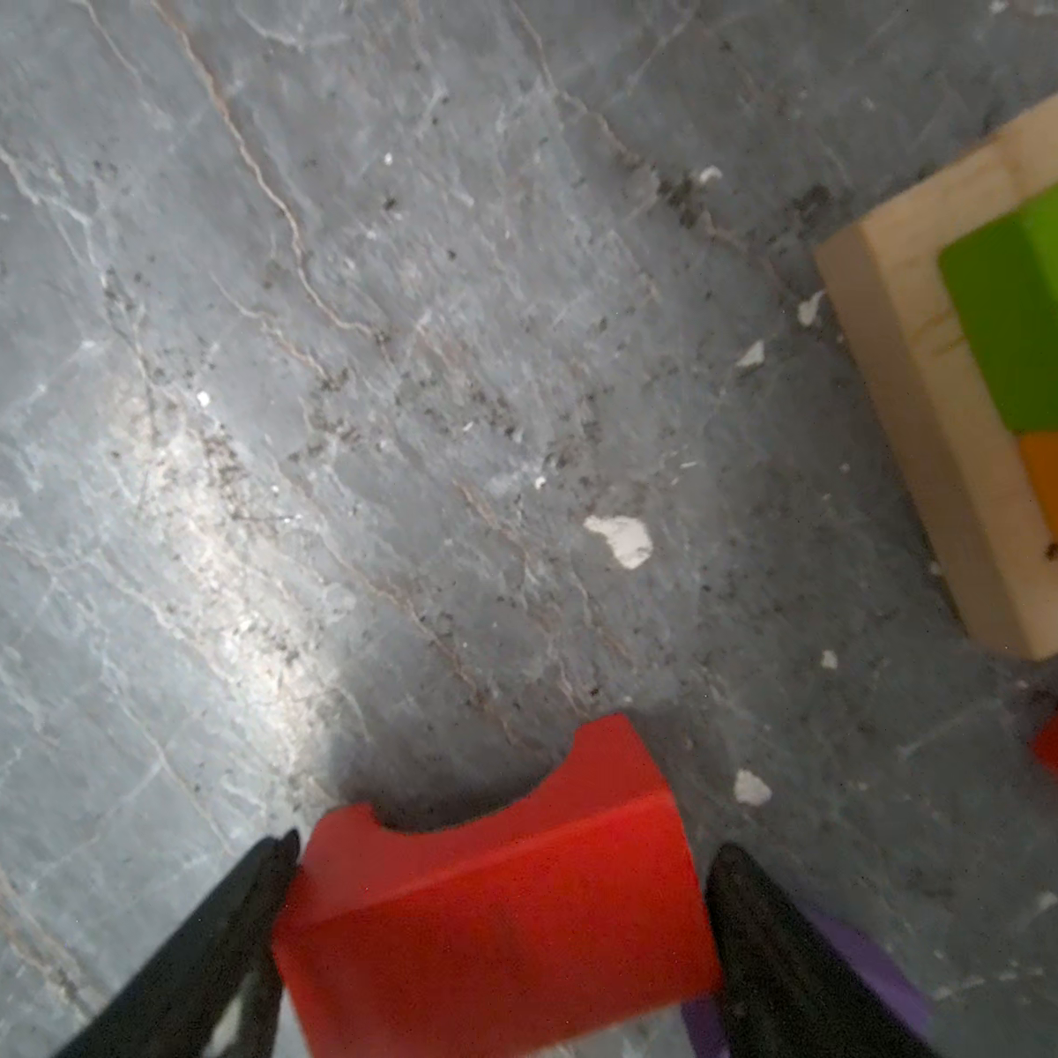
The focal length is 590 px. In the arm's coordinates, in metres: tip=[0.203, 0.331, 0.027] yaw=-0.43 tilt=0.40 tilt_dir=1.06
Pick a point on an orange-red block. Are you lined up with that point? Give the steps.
Orange-red block: at (489, 938)
Going straight down, the gripper lands at: (495, 870)
Error right in the picture ≈ -0.001 m
Error up in the picture ≈ 0.000 m
Picture right, in the arm's axes = (cos(yaw), sin(yaw)) = (cos(-0.43), sin(-0.43)) = (0.909, -0.417)
Picture up, in the arm's axes = (-sin(yaw), cos(yaw)) = (0.417, 0.909)
Move = error right · picture right + error up · picture up = -0.001 · (0.909, -0.417) + 0.000 · (0.417, 0.909) = (-0.001, 0.000) m
Target = tip + move = (0.203, 0.331) + (-0.001, 0.000) = (0.202, 0.331) m
Length of the move = √((-0.001)² + 0.000²) = 0.001 m
Lined up (within 0.02 m)? 0.001 < 0.02, so yes
